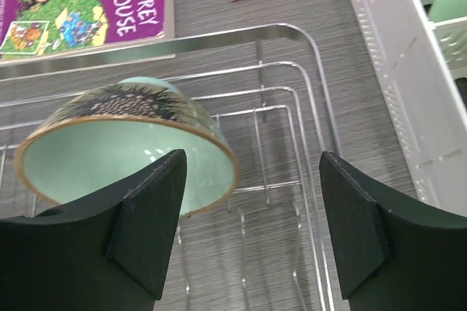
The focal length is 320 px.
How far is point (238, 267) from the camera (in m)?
0.245
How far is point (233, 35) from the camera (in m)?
0.183
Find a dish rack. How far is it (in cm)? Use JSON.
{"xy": [250, 255], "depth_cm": 24.7}
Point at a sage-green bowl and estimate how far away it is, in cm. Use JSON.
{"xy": [84, 136], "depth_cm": 17.7}
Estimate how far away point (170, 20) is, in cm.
29.7
